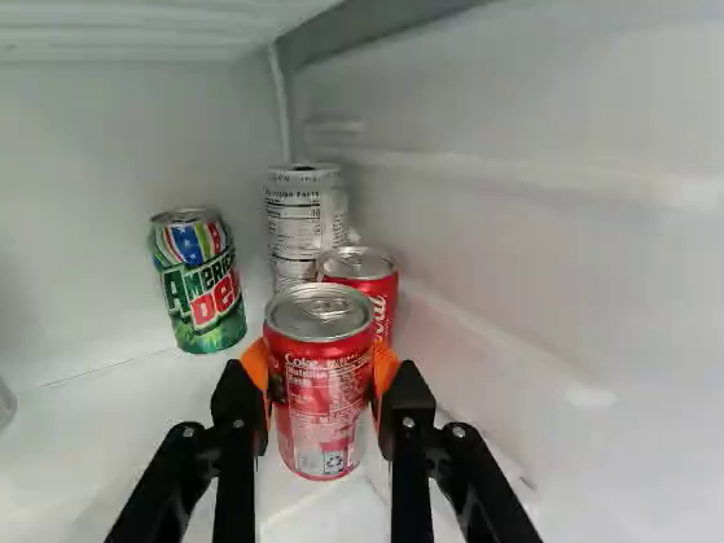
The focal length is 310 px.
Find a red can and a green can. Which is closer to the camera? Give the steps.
Red can: at (317, 410), depth ≈ 13.5 cm
Green can: at (200, 280), depth ≈ 24.3 cm
Comparison: 13.5 < 24.3
Closer: red can
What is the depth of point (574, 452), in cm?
14.5
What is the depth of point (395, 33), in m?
0.170
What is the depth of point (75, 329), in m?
0.260
